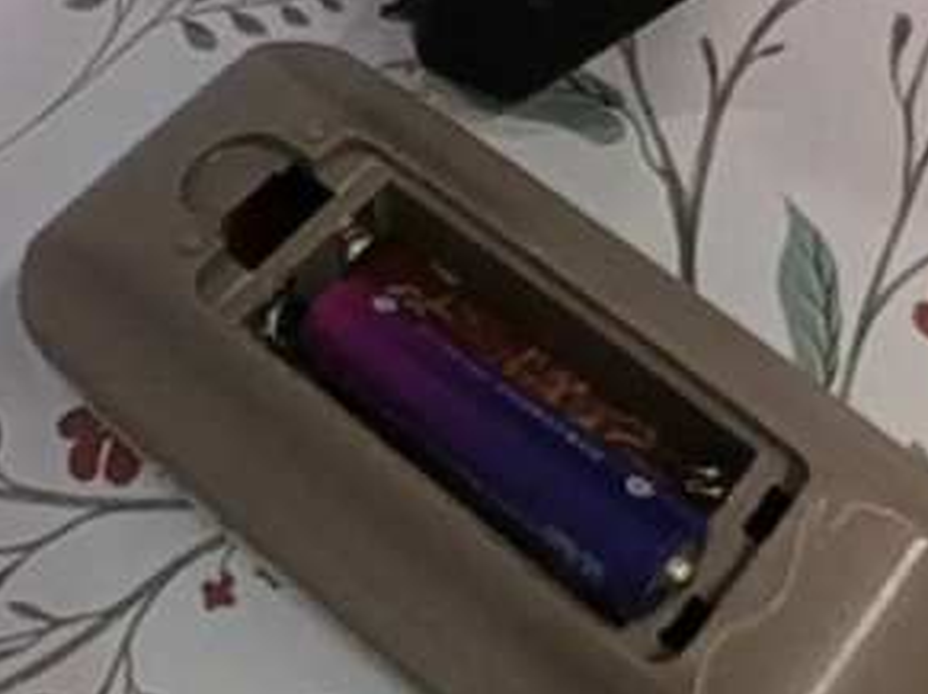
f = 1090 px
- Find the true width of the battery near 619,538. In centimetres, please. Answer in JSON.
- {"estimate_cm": 1.0}
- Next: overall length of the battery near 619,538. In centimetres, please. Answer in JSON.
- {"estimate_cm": 4.3}
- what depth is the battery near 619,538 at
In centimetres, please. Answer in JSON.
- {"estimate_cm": 8.9}
